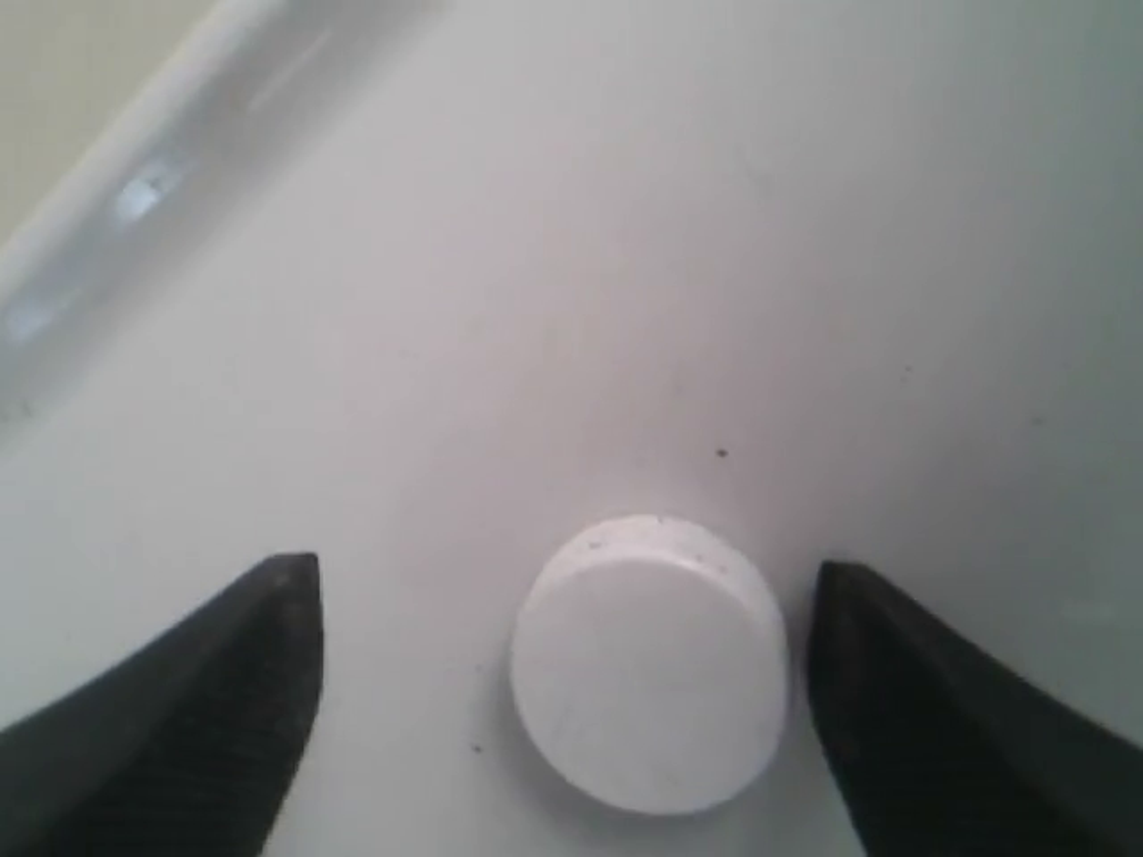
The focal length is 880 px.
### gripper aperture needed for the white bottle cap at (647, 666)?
4.0cm

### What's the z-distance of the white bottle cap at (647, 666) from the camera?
12.7cm

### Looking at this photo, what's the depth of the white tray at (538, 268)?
13.2cm

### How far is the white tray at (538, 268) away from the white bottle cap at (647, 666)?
6.1cm

